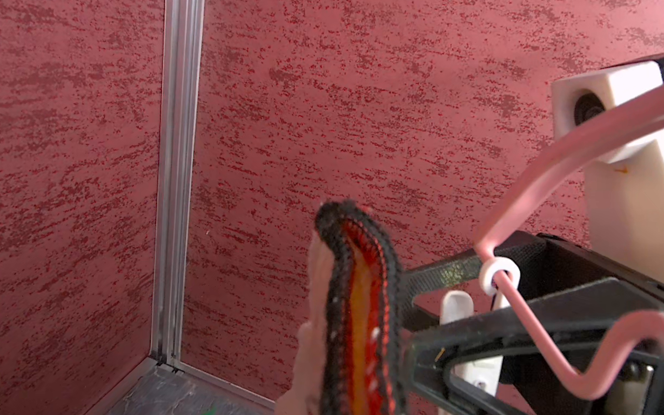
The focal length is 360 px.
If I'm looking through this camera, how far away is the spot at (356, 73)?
44.1 cm or so.
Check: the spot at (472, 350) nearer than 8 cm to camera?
No
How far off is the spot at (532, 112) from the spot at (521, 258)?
I'd say 29.8 cm.
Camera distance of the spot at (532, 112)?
Roughly 39.1 cm from the viewpoint.
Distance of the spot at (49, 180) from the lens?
Maybe 39.1 cm.
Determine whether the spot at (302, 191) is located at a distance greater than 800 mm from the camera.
No
